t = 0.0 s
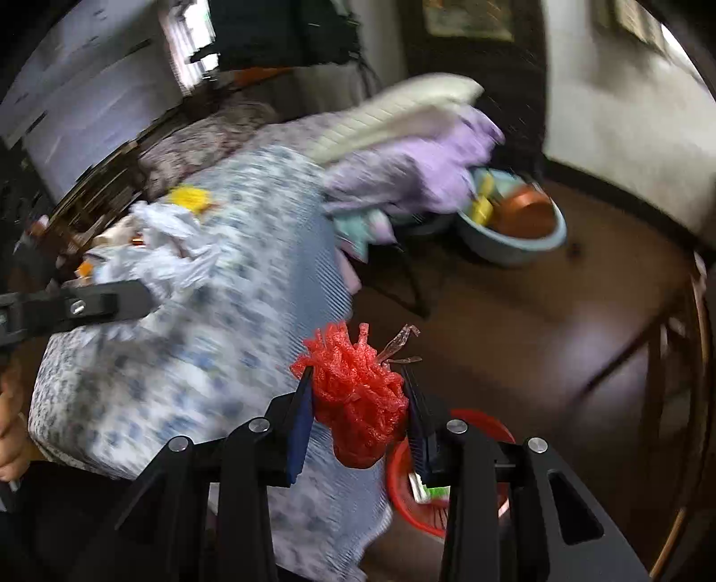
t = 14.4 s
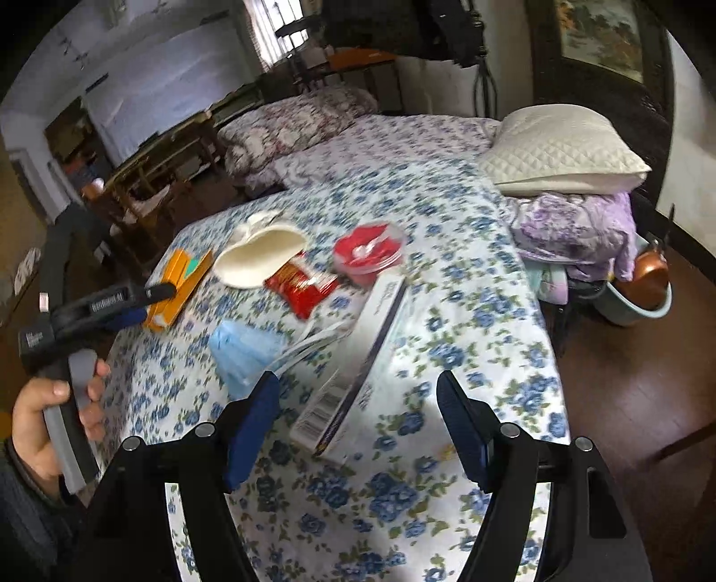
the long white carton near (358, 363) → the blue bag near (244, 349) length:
84 mm.
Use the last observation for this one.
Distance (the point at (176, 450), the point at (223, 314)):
195 mm.
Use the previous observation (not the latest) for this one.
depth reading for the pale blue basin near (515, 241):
636 mm.
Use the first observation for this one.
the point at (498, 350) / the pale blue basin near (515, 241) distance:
290 mm.
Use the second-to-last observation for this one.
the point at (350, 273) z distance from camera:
625 mm.
